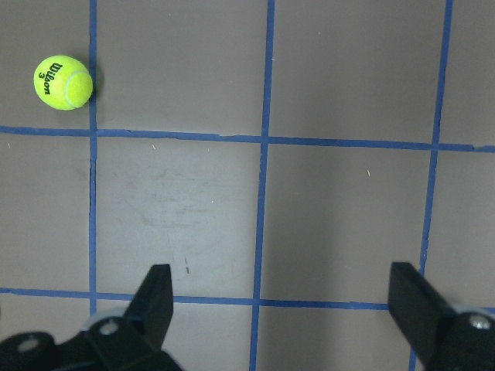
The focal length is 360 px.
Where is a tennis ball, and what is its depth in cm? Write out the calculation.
Location: (63, 80)
Edges: (63, 56), (63, 109)
Apparent span = 109 - 56 = 53 px
Real span: about 6.6 cm
Depth = focal length * real span / apparent span = 360 * 6.6 / 53 = 44.8 cm
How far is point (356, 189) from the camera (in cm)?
51.4
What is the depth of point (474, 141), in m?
0.51
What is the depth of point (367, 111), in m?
0.50
